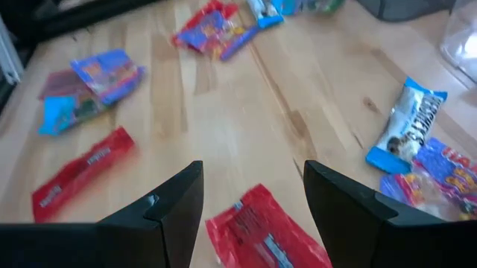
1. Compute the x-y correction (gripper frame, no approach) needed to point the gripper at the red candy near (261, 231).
0.6 centimeters to the right, 7.2 centimeters down
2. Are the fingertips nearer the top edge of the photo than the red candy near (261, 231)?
yes
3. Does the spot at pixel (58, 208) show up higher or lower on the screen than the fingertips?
lower
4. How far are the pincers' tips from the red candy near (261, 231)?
8.4 centimeters
